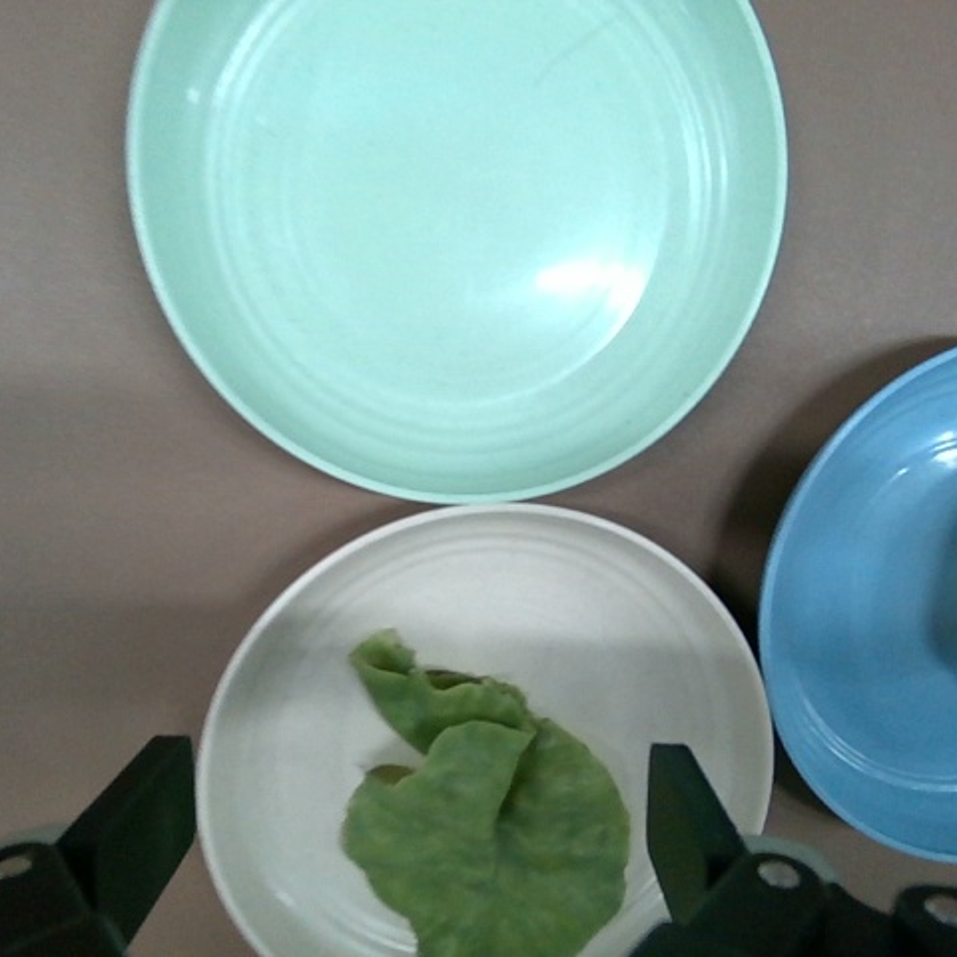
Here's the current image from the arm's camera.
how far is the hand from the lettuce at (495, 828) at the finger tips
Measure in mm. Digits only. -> 126
